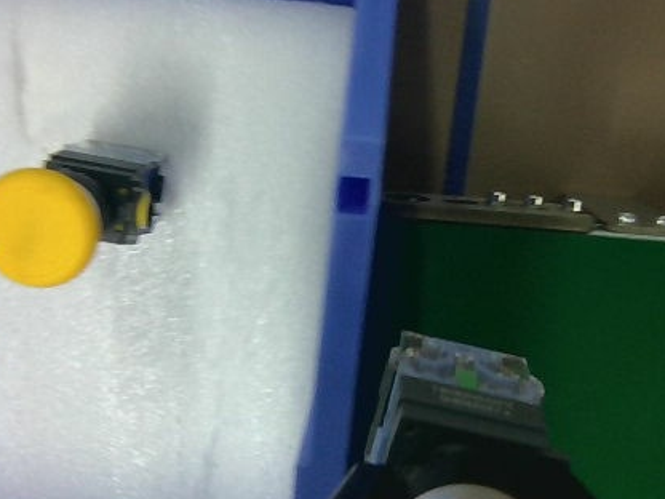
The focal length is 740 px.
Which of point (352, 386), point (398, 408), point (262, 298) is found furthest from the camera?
point (262, 298)

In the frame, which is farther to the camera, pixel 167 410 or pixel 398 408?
pixel 167 410

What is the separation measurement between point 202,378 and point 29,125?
0.385ft

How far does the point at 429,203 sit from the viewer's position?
24.3 cm

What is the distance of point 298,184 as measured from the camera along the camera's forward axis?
0.935 ft

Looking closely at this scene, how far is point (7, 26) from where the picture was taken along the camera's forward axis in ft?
0.92

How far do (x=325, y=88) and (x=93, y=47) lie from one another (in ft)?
0.28

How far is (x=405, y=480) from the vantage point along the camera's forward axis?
5.39 inches

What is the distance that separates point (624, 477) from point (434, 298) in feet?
0.32

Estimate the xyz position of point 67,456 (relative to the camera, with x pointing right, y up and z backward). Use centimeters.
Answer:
(-11.0, -8.7, -32.3)

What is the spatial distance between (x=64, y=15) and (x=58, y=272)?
0.316ft

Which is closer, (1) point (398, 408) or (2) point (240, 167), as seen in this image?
(1) point (398, 408)

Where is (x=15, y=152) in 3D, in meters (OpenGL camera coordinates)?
(-0.119, 0.037, -0.290)

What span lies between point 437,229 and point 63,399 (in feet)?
0.57

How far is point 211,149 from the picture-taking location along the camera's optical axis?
28.3cm

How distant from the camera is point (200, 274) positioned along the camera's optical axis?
296 mm

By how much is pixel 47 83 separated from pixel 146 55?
39 millimetres

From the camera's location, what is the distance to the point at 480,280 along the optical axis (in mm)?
247

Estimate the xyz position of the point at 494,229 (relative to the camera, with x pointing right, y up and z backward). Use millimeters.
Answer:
(54, 7, -243)

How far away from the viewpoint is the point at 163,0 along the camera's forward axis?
0.27 metres

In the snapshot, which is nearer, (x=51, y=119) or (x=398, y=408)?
(x=398, y=408)

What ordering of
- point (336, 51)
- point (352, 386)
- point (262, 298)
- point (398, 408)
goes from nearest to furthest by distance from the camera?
point (398, 408) < point (352, 386) < point (336, 51) < point (262, 298)

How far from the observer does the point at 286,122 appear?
0.28 m
